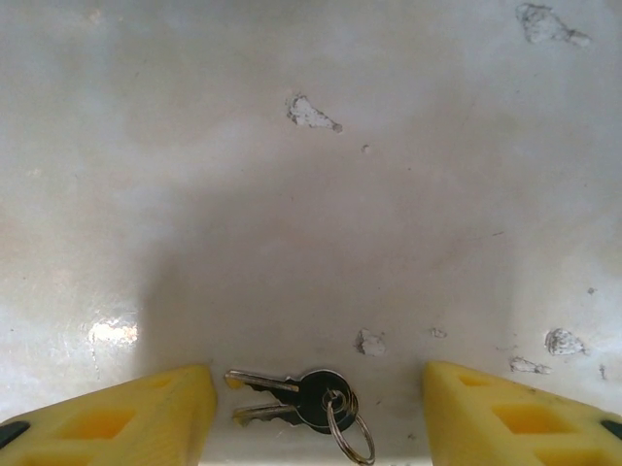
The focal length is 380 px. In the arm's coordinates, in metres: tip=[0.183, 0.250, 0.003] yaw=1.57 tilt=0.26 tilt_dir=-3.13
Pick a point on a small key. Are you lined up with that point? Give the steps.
Small key: pixel (303, 397)
Where the gripper would land: (313, 381)
Offset right in the picture ≈ -0.003 m
Offset up in the picture ≈ -0.003 m
Picture right, in the arm's axes = (cos(yaw), sin(yaw)) = (cos(1.57), sin(1.57)) = (0.001, 1.000)
Picture up, in the arm's axes = (-sin(yaw), cos(yaw)) = (-1.000, 0.001)
Move = offset right · picture right + offset up · picture up = -0.003 · (0.001, 1.000) + (-0.003) · (-1.000, 0.001) = (0.003, -0.003) m
New position = tip + move = (0.183, 0.250) + (0.003, -0.003) = (0.186, 0.247) m
Length of the move = √(0.003² + (-0.003)²) = 0.004 m
Lined up (within 0.02 m)? 0.004 < 0.02, so yes
